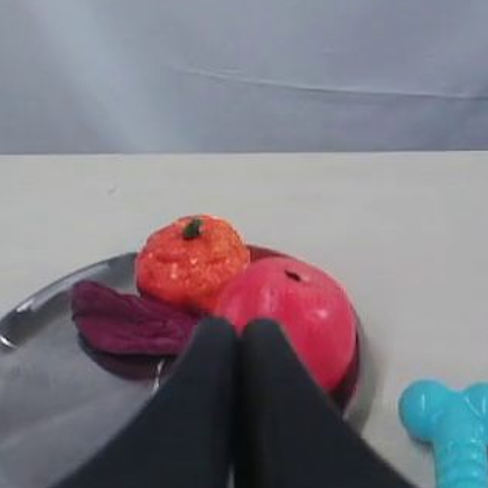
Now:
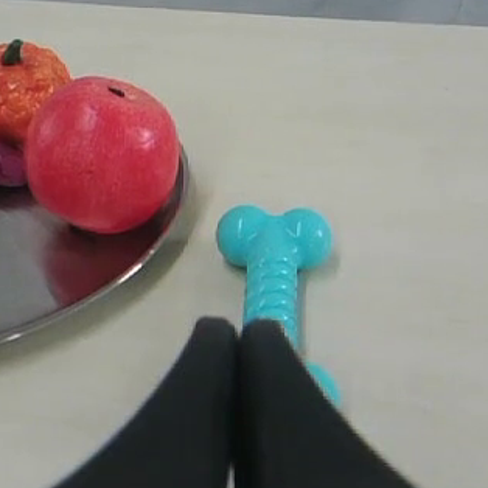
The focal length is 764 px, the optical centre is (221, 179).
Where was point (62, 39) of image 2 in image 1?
[230, 193]
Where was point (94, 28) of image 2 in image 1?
[257, 179]
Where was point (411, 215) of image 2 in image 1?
out of view
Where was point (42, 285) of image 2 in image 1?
hidden
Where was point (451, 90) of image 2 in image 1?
out of view
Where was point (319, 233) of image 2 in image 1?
out of view
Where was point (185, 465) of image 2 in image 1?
on the gripper
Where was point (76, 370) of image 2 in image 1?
out of view
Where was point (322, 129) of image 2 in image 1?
out of view
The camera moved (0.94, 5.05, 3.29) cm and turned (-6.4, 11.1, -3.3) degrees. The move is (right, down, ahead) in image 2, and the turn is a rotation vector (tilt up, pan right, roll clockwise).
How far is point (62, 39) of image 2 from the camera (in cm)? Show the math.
Same point in image 1: (230, 193)
Lens distortion: small
With the camera's turn undone = (230, 193) rotated by (6.4, -11.1, 3.3) degrees = (82, 103)
Parallax in y = 103 - 39 = 64 px
Pixels from centre = 103 - 179 = -76 px
Depth = (focal length · move down - pixels from centre · move ahead) / parallax = (764 · 5.05 - (-76) · 3.29) / 64 = (3858.2 - (-250.04)) / 64 = 4108.24 / 64 = 64.2 cm
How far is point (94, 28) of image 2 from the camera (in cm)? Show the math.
Same point in image 1: (257, 179)
Lens distortion: small
With the camera's turn undone = (257, 179) rotated by (6.4, -11.1, 3.3) degrees = (110, 90)
Parallax in y = 90 - 28 = 62 px
Pixels from centre = 90 - 179 = -89 px
Depth = (focal length · move down - pixels from centre · move ahead) / parallax = (764 · 5.05 - (-89) · 3.29) / 62 = (3858.2 - (-292.81)) / 62 = 4151.01 / 62 = 67.0 cm
